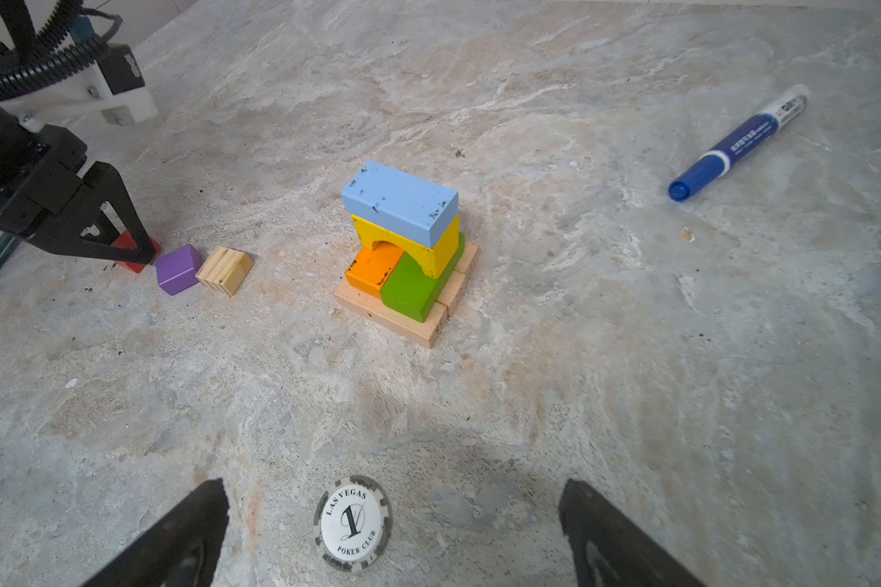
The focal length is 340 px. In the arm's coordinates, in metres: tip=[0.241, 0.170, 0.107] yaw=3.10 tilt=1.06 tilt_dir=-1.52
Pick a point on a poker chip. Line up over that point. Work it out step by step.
Poker chip: at (353, 524)
Where the gripper would land: (418, 523)
Error right in the image ≈ -0.033 m
Error up in the image ≈ 0.001 m
Image right, in the arm's axes = (cos(yaw), sin(yaw)) = (cos(3.10), sin(3.10)) = (-0.999, 0.042)
Image up, in the arm's axes = (-sin(yaw), cos(yaw)) = (-0.042, -0.999)
Move = error right × image right + error up × image up = -0.033 × (-0.999, 0.042) + 0.001 × (-0.042, -0.999) = (0.033, -0.002) m
Goal = tip + move = (0.241, 0.170) + (0.033, -0.002) = (0.274, 0.168) m
Distance to move = √(0.033² + (-0.002)²) = 0.033 m
Lined up already (within 0.02 m)? 0.033 ≥ 0.02, so no
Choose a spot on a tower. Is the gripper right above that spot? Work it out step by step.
Tower: at (404, 242)
Where the gripper would land: (418, 523)
Error right in the image ≈ 0.005 m (as if seen from straight overhead; perspective puts the point's pixel left of the landing spot)
Error up in the image ≈ 0.125 m
Image right, in the arm's axes = (cos(yaw), sin(yaw)) = (cos(3.10), sin(3.10)) = (-0.999, 0.042)
Image up, in the arm's axes = (-sin(yaw), cos(yaw)) = (-0.042, -0.999)
Move = error right × image right + error up × image up = 0.005 × (-0.999, 0.042) + 0.125 × (-0.042, -0.999) = (-0.010, -0.125) m
Goal = tip + move = (0.241, 0.170) + (-0.010, -0.125) = (0.231, 0.045) m
Distance to move = √((-0.010)² + (-0.125)²) = 0.125 m
Lined up (within 0.02 m)? 0.125 ≥ 0.02, so no
